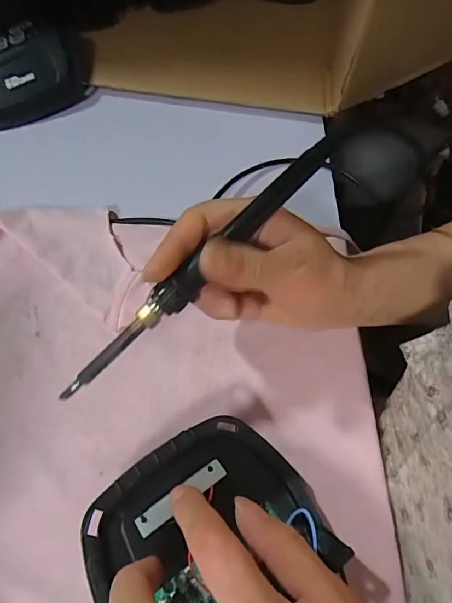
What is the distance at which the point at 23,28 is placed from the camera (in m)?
0.435

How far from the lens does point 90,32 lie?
0.487 meters

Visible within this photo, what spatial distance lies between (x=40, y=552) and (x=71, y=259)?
198 mm

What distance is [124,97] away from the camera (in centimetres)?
44.6

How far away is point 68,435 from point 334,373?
0.185 m

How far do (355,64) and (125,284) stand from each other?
0.925ft

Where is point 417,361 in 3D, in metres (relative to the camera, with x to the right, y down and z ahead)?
(0.112, 0.035, 0.248)

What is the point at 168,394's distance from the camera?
0.289 m

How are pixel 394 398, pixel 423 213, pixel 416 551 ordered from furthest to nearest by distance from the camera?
1. pixel 423 213
2. pixel 394 398
3. pixel 416 551

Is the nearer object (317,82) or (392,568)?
(392,568)

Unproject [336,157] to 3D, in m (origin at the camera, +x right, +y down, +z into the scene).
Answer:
(0.241, -0.312, 0.920)

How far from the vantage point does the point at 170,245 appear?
0.222 metres

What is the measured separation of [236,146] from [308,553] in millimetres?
414

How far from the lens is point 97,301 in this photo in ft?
1.034

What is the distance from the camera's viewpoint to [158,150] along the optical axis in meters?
0.500

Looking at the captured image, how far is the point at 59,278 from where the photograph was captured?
0.322 meters

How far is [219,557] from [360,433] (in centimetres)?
13.9

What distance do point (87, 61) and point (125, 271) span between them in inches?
12.05

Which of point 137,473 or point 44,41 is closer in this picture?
point 137,473

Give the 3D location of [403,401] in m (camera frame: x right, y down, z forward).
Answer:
(0.111, 0.063, 0.265)

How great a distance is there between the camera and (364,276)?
0.268 m

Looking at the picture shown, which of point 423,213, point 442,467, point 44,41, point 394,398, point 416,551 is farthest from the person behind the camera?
point 423,213
